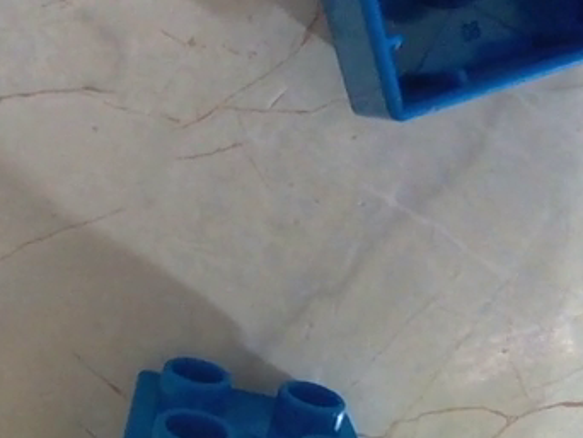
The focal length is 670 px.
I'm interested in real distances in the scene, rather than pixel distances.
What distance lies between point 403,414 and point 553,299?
27 millimetres

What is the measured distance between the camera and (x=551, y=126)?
3.79 inches

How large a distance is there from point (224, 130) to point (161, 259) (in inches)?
0.78

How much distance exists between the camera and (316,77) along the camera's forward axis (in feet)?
0.298

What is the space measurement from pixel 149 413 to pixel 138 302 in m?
0.018

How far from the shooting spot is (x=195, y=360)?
0.092 metres

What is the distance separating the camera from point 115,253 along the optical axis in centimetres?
9.1

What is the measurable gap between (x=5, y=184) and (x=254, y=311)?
0.039m

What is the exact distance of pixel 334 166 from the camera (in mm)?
93

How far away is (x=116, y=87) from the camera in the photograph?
8.8cm

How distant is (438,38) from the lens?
0.087 meters

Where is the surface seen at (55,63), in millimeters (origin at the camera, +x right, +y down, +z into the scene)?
(-31, -20, 86)

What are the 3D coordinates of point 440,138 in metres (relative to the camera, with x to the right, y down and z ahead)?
(0.020, -0.011, 0.094)

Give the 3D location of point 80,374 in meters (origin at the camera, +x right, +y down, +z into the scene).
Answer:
(-0.031, 0.023, 0.094)

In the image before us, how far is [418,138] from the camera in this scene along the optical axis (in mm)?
94

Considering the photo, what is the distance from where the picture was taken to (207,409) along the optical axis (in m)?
0.084

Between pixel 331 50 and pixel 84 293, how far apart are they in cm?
4.7
